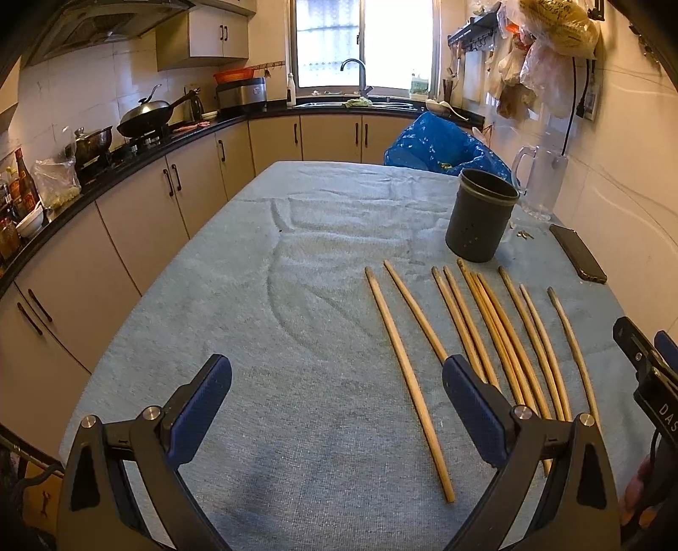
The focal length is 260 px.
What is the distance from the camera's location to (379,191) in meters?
0.454

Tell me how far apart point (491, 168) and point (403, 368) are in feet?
2.208

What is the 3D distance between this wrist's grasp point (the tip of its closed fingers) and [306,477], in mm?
95

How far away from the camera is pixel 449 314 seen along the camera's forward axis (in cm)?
24.4

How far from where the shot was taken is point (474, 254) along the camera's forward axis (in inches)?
11.79

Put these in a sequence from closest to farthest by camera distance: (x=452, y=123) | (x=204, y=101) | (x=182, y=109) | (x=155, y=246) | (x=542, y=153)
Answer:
(x=542, y=153) < (x=452, y=123) < (x=155, y=246) < (x=182, y=109) < (x=204, y=101)

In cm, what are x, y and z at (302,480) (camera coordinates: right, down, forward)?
(-2.3, 13.0, 13.4)

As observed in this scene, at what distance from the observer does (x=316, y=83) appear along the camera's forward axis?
1.653m

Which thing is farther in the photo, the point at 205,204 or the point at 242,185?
the point at 242,185

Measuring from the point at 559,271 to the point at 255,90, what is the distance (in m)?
1.730

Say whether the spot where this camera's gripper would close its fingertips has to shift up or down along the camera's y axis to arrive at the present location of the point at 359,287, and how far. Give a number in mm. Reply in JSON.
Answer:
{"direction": "up", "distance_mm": 30}

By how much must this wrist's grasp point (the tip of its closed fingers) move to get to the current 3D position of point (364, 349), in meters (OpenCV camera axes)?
(0.023, 0.021, 0.085)

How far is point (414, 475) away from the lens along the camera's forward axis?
5.29 inches

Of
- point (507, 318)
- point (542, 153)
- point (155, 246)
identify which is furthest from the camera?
point (155, 246)

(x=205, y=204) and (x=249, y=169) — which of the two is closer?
(x=205, y=204)

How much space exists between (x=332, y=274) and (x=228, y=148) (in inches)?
53.67

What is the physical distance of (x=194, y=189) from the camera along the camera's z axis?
3.482ft

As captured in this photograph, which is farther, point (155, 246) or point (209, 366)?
point (155, 246)

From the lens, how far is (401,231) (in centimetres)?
35.3

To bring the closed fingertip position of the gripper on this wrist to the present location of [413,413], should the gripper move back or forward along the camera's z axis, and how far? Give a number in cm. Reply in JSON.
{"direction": "forward", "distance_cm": 4.1}

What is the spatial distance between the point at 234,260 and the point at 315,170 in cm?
33.3

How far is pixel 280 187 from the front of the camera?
0.468 meters

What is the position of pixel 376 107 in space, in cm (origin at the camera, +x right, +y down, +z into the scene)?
(22.6, -102.0, 125.4)

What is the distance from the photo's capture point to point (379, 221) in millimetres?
374

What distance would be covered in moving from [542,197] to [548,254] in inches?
6.99

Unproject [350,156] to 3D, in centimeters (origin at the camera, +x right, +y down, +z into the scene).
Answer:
(7.5, -75.8, 143.4)

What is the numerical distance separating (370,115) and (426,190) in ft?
3.567
